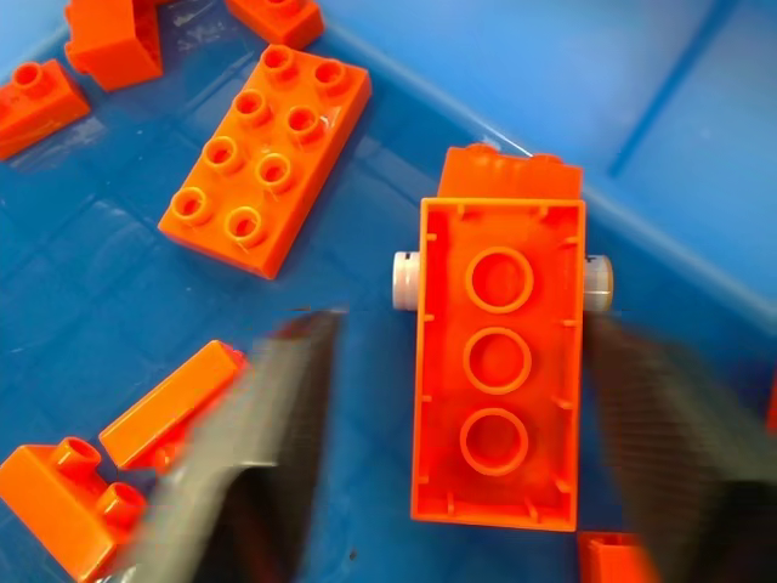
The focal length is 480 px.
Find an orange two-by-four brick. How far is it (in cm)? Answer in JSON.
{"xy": [247, 197], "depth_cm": 12.5}
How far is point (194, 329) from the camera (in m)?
0.128
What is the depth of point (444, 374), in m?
0.095
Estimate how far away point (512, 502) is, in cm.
9.1
